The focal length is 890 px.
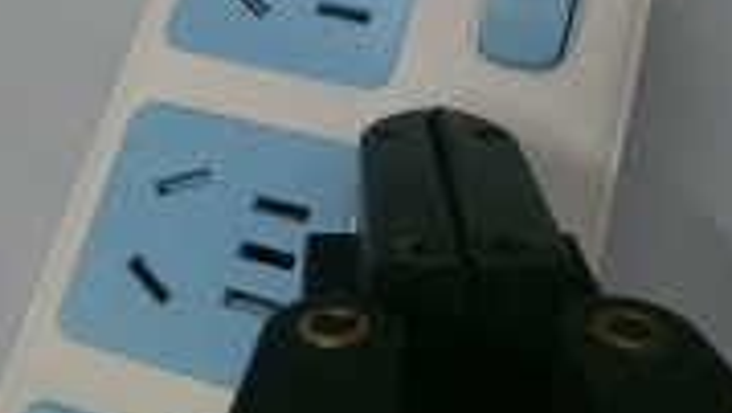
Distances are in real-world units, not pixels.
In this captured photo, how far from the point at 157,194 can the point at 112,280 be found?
12 millimetres

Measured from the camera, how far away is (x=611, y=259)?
139 mm

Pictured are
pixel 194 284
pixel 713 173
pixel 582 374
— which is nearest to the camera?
pixel 582 374

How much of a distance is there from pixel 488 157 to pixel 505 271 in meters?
0.017

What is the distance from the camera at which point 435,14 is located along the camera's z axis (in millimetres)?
120

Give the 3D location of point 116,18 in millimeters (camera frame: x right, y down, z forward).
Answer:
(-45, -34, 158)

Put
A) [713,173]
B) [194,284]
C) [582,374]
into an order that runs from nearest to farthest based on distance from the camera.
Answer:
[582,374] → [194,284] → [713,173]

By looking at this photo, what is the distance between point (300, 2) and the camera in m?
0.121

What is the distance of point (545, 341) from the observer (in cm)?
7.9

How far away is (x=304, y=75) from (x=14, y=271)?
0.065 meters

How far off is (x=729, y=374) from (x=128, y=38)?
11.9cm

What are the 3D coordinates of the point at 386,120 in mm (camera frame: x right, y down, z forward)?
(3, -11, 116)

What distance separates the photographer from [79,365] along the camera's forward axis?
0.365 feet

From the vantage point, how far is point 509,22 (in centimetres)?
11.8

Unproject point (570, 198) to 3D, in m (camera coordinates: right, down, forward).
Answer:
(0.024, -0.001, 0.107)

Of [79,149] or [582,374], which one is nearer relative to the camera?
[582,374]

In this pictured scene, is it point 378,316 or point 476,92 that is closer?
point 378,316

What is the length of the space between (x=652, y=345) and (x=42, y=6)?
131 mm

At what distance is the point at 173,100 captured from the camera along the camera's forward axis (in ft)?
0.391

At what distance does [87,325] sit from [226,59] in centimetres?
3.9

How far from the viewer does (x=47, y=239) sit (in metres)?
0.148

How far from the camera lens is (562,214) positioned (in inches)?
4.10

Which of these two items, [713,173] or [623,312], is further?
[713,173]
